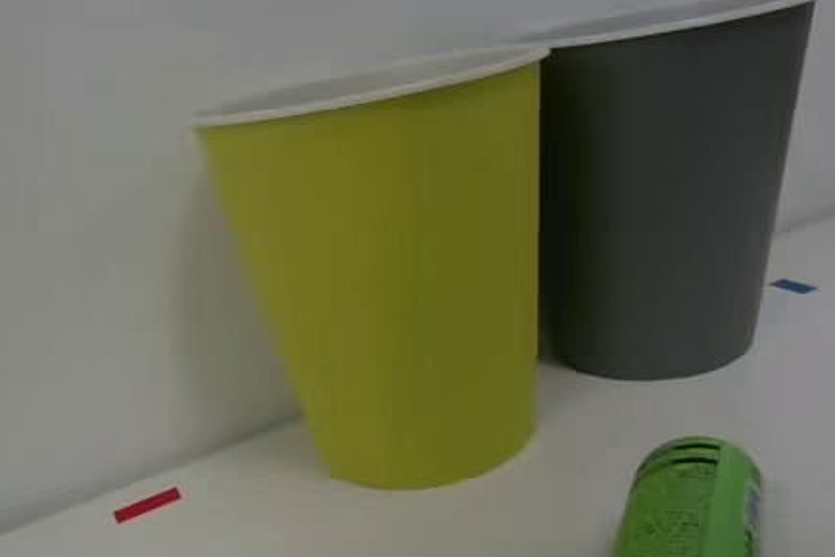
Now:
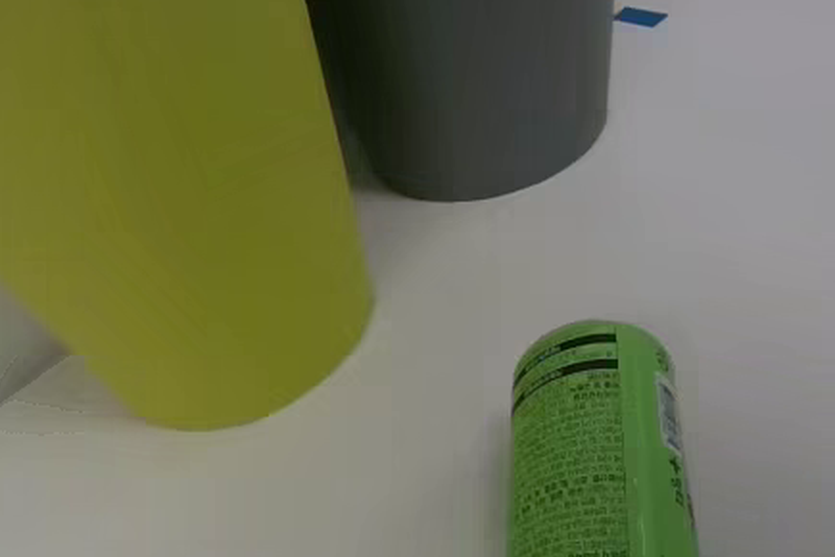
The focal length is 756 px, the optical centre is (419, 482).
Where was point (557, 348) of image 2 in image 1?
[672, 449]
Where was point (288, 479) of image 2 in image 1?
[438, 530]
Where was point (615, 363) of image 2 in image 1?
[715, 462]
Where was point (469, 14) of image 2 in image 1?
[652, 240]
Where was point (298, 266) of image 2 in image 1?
[488, 375]
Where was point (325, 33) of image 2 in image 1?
[543, 242]
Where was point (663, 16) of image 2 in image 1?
[813, 288]
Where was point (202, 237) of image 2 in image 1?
[430, 331]
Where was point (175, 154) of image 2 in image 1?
[432, 270]
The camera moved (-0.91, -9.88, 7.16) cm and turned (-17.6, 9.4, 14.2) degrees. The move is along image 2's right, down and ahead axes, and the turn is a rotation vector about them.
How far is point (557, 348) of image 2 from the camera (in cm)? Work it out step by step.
In image 1: (672, 449)
Lens distortion: small
Without the rotation = (672, 449) rotated by (17.6, -9.4, -14.2) degrees = (508, 164)
Disparity in y = 164 - 348 = -184 px
Pixels from centre = 164 - 482 = -318 px
Depth = (focal length · move down - pixels from centre · move ahead) / disparity = (756 · (-9.88) - (-318) · 7.16) / (-184) = (-7469.28 - (-2276.88)) / (-184) = -5192.4 / (-184) = 28.2 cm
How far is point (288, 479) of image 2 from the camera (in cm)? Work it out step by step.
In image 1: (438, 530)
Lens distortion: small
Without the rotation = (438, 530) rotated by (17.6, -9.4, -14.2) degrees = (294, 305)
Disparity in y = 305 - 479 = -174 px
Pixels from centre = 305 - 482 = -177 px
Depth = (focal length · move down - pixels from centre · move ahead) / disparity = (756 · (-9.88) - (-177) · 7.16) / (-174) = (-7469.28 - (-1267.32)) / (-174) = -6201.96 / (-174) = 35.6 cm
